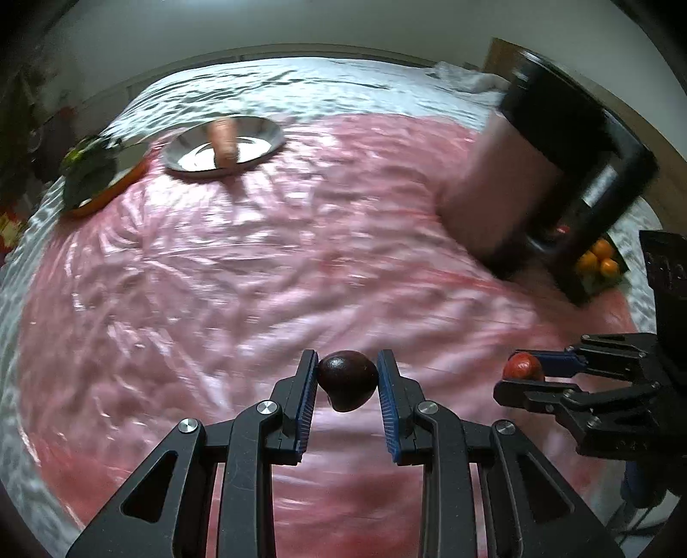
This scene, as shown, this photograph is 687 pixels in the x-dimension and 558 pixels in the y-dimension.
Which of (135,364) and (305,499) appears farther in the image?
(135,364)

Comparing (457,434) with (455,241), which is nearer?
(457,434)

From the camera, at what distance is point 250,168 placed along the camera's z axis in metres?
0.28

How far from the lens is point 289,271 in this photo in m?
0.20

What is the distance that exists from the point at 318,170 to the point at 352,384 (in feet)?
0.83

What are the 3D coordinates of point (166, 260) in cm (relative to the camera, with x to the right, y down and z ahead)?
(-15.5, -2.6, 19.1)

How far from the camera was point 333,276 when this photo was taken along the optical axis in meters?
0.20

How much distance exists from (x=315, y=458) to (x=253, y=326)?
0.315ft

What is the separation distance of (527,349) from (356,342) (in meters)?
0.15

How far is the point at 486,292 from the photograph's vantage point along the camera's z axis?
222mm

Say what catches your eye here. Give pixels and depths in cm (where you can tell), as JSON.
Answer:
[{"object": "crinkled pink plastic sheet", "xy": [258, 278], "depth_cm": 19.6}, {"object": "carrot", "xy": [223, 139], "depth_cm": 26.4}, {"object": "striped plate", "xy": [262, 141], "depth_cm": 34.4}, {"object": "orange dish", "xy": [125, 182]}, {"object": "dark container", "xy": [571, 274]}, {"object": "bed", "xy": [301, 81], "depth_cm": 57.0}]

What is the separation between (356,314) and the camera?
0.613 ft

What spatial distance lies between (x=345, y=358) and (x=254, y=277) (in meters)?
0.12

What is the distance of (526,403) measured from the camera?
0.11 metres

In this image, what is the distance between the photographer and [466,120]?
544mm

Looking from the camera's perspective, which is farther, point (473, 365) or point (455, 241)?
point (455, 241)

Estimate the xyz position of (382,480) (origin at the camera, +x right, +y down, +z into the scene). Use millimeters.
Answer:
(21, 107, 119)

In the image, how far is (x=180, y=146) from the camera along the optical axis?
31.5 cm
